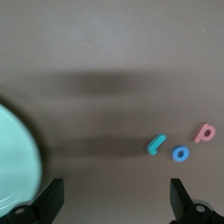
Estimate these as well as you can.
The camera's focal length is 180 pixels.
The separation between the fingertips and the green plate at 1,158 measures 17.1 cm.
